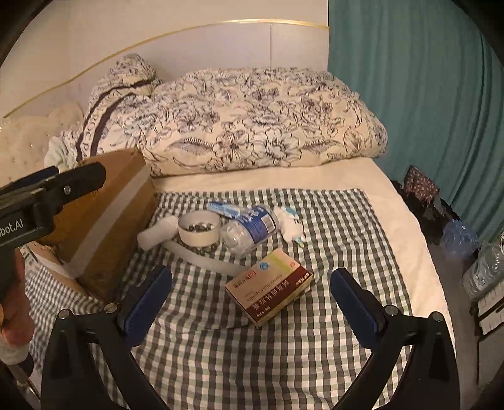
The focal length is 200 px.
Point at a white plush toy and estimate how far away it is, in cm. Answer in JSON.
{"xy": [290, 222], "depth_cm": 32.4}
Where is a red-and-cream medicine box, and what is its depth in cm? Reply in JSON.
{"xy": [269, 285], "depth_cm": 25.1}
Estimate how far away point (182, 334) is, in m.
0.22
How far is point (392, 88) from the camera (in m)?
0.85
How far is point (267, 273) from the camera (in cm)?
26.7
